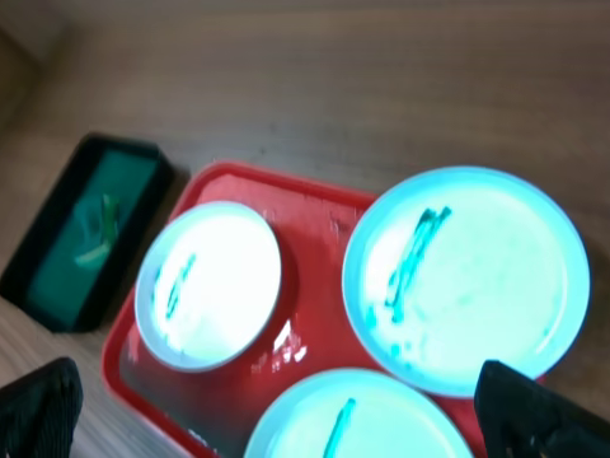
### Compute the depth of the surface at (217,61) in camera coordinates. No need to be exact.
The distance between the lens and the surface at (217,61) is 24 inches.

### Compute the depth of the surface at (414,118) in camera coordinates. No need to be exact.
The distance between the lens and the surface at (414,118) is 18 inches.

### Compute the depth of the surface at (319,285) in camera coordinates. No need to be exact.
The distance between the lens and the surface at (319,285) is 16 inches.

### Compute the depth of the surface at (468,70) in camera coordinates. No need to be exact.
The distance between the lens and the surface at (468,70) is 18 inches.

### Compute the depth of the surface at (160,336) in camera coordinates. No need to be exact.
The distance between the lens and the surface at (160,336) is 18 inches.

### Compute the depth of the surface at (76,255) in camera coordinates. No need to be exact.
The distance between the lens and the surface at (76,255) is 22 inches.

